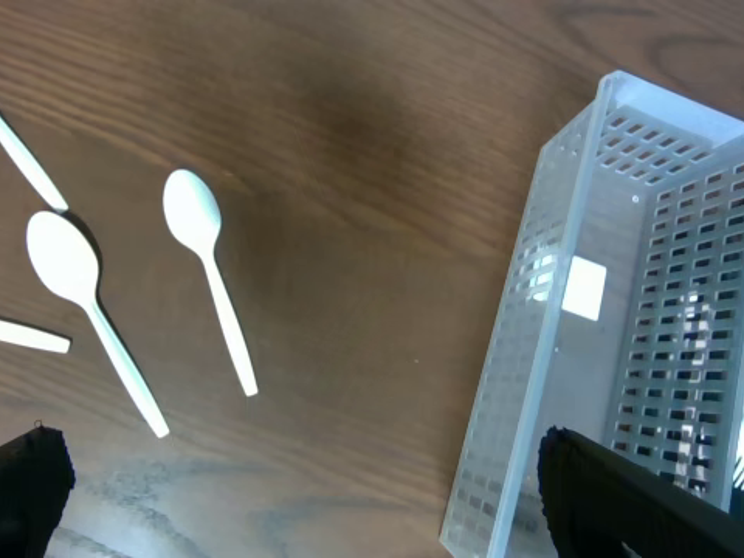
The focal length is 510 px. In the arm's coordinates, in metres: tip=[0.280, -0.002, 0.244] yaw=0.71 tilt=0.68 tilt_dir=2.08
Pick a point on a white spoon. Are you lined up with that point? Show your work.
White spoon: at (192, 214)
Where the gripper would land if lowered vertically: (238, 404)
Offset right in the image ~ -0.036 m
Offset up in the image ~ 0.131 m
Image right, in the arm's axes = (cos(yaw), sin(yaw)) = (cos(0.71), sin(0.71)) = (0.758, 0.652)
Image up, in the arm's axes = (-sin(yaw), cos(yaw)) = (-0.652, 0.758)
Move = offset right * image right + offset up * image up = -0.036 * (0.758, 0.652) + 0.131 * (-0.652, 0.758) = (-0.113, 0.076) m
Target = tip + move = (0.280, -0.002) + (-0.113, 0.076) = (0.167, 0.074) m
Distance to move = sqrt((-0.113)**2 + 0.076**2) = 0.136 m
Lined up (within 0.02 m)? 0.136 >= 0.02, so no
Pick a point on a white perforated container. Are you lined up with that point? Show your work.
White perforated container: at (616, 366)
Where the gripper would land if lowered vertically: (238, 404)
Offset right in the image ~ 0.286 m
Offset up in the image ~ 0.027 m
Image right, in the arm's axes = (cos(yaw), sin(yaw)) = (cos(0.71), sin(0.71)) = (0.758, 0.652)
Image up, in the arm's axes = (-sin(yaw), cos(yaw)) = (-0.652, 0.758)
Move = offset right * image right + offset up * image up = 0.286 * (0.758, 0.652) + 0.027 * (-0.652, 0.758) = (0.199, 0.207) m
Target = tip + move = (0.280, -0.002) + (0.199, 0.207) = (0.479, 0.205) m
Distance to move = sqrt(0.199**2 + 0.207**2) = 0.287 m
Lined up (within 0.02 m)? 0.287 >= 0.02, so no
